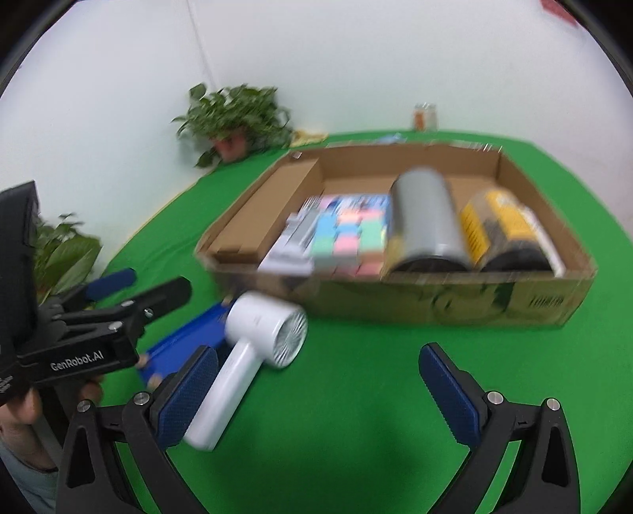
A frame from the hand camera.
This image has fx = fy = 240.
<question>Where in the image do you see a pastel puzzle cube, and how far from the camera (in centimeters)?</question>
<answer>(348, 241), 19.1 cm</answer>
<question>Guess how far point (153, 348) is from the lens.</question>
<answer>20.6 cm</answer>
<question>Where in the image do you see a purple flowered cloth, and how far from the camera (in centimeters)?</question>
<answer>Can't see any purple flowered cloth</answer>
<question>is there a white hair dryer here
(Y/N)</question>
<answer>Y</answer>
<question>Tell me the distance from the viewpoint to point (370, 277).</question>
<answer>19.2 cm</answer>
